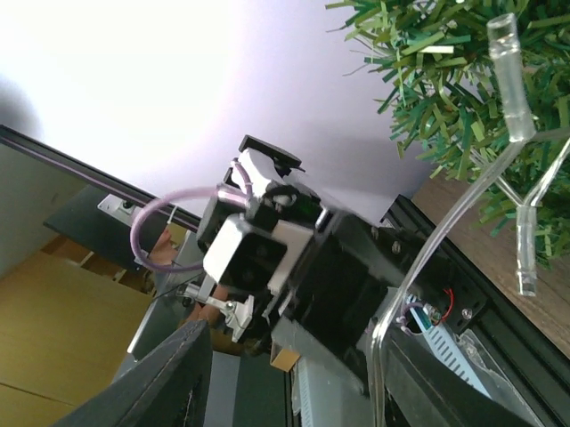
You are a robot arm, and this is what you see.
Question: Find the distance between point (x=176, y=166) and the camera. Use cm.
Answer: Around 78.8 cm.

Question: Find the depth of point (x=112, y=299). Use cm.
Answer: It's 347.5 cm away.

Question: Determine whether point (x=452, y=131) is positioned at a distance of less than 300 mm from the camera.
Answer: yep

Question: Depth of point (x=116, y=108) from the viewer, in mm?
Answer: The camera is 733 mm from point (x=116, y=108).

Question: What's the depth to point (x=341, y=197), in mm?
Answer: I'd say 831 mm.

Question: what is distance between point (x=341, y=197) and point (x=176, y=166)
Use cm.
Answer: Around 39.0 cm, point to point.

